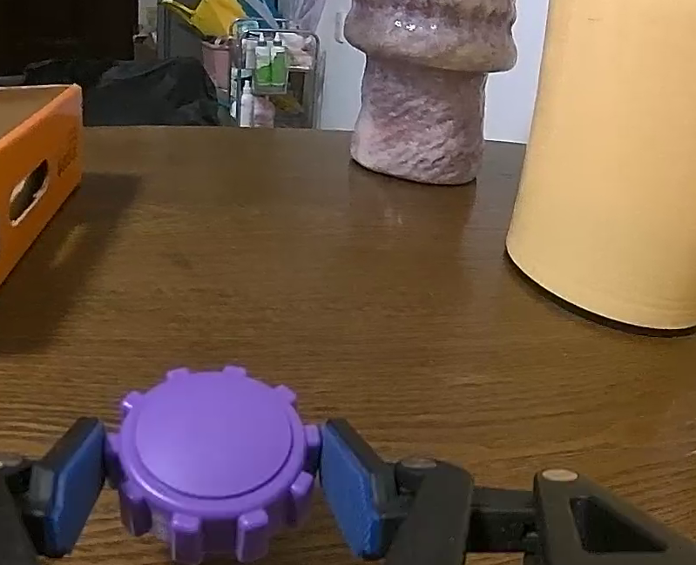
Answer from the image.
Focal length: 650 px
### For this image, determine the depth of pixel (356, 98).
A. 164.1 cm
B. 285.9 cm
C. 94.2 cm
A

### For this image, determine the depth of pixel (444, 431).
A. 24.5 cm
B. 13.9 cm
A

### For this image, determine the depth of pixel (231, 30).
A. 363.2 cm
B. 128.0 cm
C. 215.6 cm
C

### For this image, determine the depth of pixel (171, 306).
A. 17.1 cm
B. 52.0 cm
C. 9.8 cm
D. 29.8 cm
D

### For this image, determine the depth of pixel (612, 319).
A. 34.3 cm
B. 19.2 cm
A

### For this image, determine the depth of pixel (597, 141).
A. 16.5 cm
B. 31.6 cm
B

